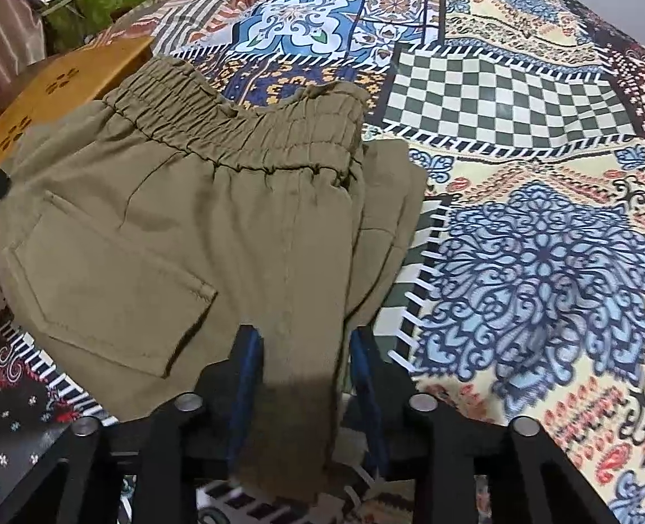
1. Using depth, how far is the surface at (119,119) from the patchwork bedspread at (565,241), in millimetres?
around 253 mm
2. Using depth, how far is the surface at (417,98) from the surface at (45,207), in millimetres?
around 284 mm
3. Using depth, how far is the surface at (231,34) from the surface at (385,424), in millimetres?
around 414 mm
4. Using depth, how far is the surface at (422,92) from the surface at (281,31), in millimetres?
around 167 mm
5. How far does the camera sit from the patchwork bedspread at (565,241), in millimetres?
around 122 mm
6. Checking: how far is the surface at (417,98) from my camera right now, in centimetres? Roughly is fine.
around 26 cm
